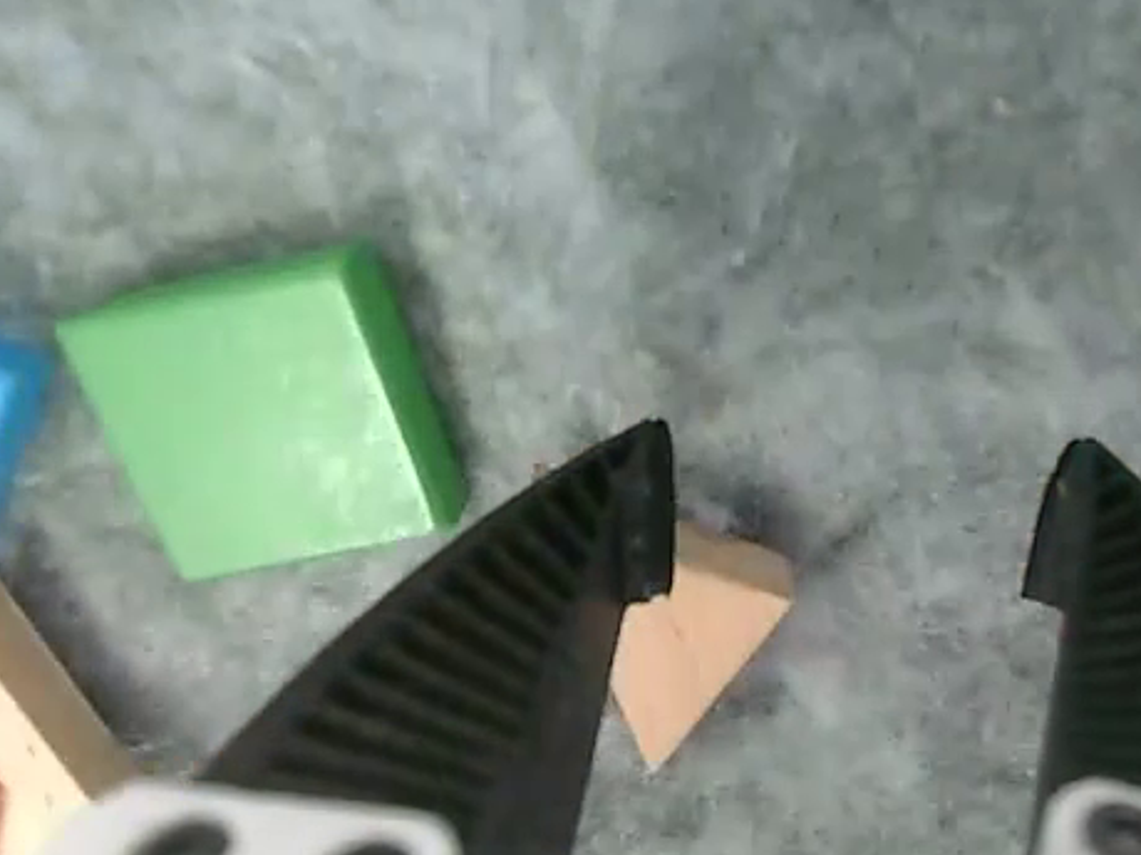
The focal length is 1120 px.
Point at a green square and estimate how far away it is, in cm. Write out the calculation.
Pixel: (261, 402)
Edge pixels: (127, 470), (417, 360)
Apparent size = √((417 - 127)² + (470 - 360)²) = 310 px
Real size ≈ 3.8 cm
Distance = focal length · real size / apparent size = 1120 · 3.8 / 310 = 13.7 cm
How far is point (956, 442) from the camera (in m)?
0.135
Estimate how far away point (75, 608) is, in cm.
15.2
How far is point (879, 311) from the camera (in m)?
0.129
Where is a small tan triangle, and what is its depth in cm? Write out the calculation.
Pixel: (685, 643)
Edge pixels: (632, 733), (748, 542)
Apparent size = √((748 - 632)² + (733 - 542)²) = 223 px
Real size ≈ 2.8 cm
Distance = focal length · real size / apparent size = 1120 · 2.8 / 223 = 14.1 cm
